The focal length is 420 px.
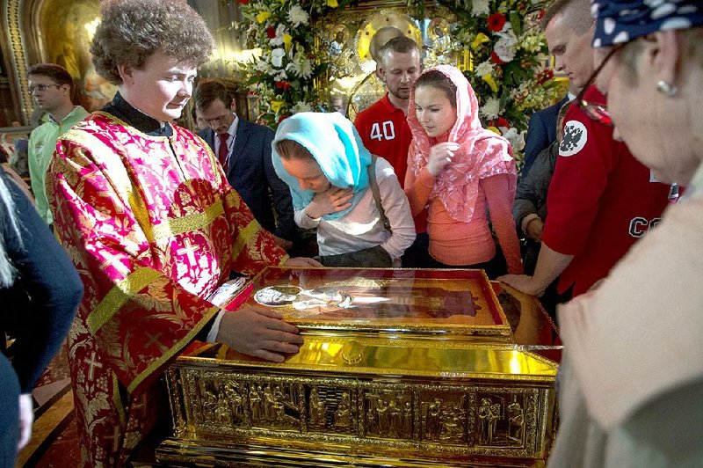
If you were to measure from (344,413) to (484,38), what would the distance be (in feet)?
11.9

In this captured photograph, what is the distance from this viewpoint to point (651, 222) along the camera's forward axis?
1661 millimetres

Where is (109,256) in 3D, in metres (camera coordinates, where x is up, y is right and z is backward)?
(-0.08, -0.82, -1.44)

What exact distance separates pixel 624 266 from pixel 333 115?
1.76 meters

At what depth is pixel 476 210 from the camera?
2.19m

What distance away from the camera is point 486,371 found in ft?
4.16

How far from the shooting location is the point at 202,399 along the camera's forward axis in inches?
57.7

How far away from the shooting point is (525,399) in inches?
50.7

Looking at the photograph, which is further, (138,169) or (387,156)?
(387,156)

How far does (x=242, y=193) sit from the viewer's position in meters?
3.64

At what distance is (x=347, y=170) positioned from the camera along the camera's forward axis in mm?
2025

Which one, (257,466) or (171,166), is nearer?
(257,466)

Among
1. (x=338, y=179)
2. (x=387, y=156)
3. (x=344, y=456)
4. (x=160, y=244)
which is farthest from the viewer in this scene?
(x=387, y=156)

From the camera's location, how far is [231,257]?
2182mm

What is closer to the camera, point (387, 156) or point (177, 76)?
point (177, 76)

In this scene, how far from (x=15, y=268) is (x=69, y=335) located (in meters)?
0.85

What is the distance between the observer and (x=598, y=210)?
5.61ft

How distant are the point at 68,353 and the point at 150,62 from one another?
1202 mm

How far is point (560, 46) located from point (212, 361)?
6.09 ft

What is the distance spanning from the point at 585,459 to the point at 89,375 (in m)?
1.66

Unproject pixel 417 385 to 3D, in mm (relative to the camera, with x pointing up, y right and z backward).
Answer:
(-467, 204, -1305)

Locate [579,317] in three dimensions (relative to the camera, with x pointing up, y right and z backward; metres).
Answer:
(-0.11, 0.31, -0.58)

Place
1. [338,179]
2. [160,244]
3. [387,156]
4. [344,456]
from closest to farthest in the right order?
[344,456], [160,244], [338,179], [387,156]
